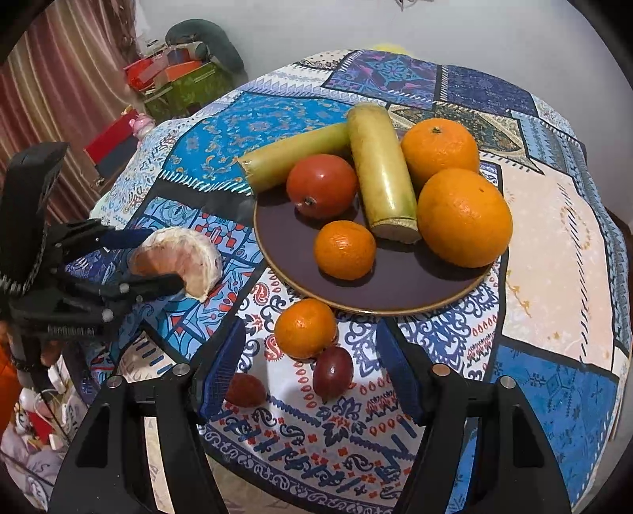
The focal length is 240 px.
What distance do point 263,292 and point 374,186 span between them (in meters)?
0.102

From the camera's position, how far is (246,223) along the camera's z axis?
0.200m

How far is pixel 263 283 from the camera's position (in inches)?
6.58

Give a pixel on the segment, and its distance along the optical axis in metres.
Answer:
(178, 259), 0.176 metres

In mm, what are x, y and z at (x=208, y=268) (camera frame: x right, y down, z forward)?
(-73, 4, 168)

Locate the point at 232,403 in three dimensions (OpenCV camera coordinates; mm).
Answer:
(-42, 78, 113)

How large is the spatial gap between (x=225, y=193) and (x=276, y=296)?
0.419 ft

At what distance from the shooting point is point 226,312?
0.158 meters

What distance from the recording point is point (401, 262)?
0.155 m

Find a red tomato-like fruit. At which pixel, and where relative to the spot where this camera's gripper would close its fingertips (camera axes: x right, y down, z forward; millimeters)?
[323,186], offset (8, -87, 28)

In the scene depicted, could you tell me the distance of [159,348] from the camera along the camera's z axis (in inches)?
5.65

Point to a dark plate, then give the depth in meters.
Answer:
(396,285), 0.144 meters

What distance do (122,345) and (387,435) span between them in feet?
0.660

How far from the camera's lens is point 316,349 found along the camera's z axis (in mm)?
119

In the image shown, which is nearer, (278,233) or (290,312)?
(290,312)

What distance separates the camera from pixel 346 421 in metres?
0.108

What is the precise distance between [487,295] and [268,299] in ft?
0.496

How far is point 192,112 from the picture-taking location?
2.961 feet

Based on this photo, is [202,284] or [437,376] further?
[202,284]

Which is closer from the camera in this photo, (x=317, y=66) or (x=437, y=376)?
(x=437, y=376)
